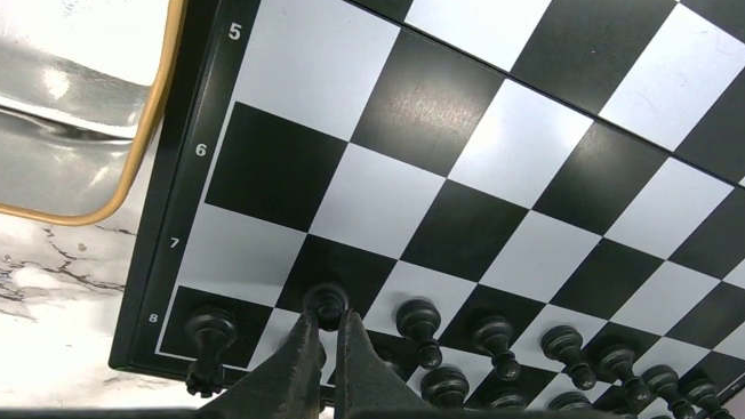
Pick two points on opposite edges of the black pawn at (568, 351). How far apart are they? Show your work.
Physical span ≈ 2.4 cm
Opposite edges: (548, 330), (596, 380)
Span in the image = √((596 − 548)² + (380 − 330)²) = 69 px
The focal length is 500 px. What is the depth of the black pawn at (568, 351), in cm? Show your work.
Distance = focal length × physical span / span in the image = 500 × 2.4 / 69 = 17.4 cm
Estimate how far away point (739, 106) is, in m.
0.143
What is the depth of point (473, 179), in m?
0.147
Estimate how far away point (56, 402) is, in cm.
20.3
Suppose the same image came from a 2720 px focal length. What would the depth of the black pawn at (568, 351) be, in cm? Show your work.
Distance = focal length × physical span / span in the image = 2720 × 2.4 / 69 = 94.6 cm
